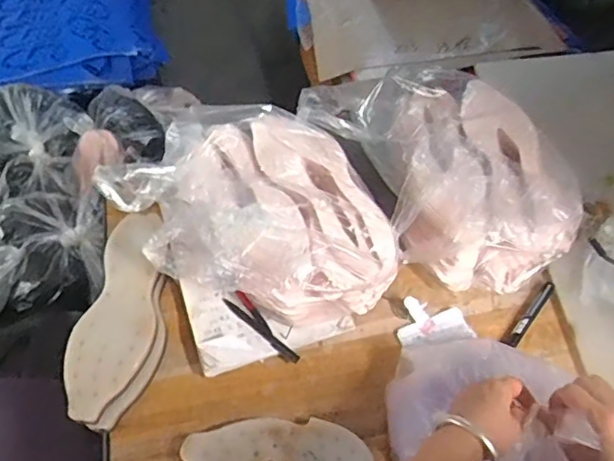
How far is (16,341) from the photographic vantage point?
3.618 ft

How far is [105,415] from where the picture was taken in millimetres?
703

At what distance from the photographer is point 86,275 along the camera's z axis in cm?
125.6

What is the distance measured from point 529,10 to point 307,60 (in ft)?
1.856

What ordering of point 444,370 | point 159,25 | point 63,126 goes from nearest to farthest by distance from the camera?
1. point 444,370
2. point 63,126
3. point 159,25

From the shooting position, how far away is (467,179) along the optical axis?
2.458 feet

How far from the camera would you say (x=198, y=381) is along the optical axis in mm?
742

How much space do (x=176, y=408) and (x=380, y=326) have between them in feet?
0.922

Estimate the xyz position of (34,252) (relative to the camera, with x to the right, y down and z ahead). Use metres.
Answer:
(-0.577, 0.047, 1.239)

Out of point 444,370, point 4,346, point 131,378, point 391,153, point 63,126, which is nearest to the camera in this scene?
point 444,370

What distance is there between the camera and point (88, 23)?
1.916 meters

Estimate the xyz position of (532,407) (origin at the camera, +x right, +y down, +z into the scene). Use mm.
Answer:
(226, 177, 586)

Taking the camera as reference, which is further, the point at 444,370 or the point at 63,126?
the point at 63,126

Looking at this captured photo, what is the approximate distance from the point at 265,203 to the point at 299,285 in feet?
0.385

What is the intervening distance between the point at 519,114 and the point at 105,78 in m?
1.461

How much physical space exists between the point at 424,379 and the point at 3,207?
1.078 metres

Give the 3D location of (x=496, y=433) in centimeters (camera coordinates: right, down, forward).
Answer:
(17.3, 18.6, 53.6)

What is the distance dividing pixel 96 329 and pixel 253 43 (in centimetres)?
180.5

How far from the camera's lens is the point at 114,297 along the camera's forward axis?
759 mm

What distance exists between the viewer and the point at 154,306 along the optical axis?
0.762m

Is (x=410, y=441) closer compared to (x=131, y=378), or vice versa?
(x=410, y=441)

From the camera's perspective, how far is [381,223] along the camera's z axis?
0.723 metres

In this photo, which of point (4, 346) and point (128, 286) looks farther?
point (4, 346)
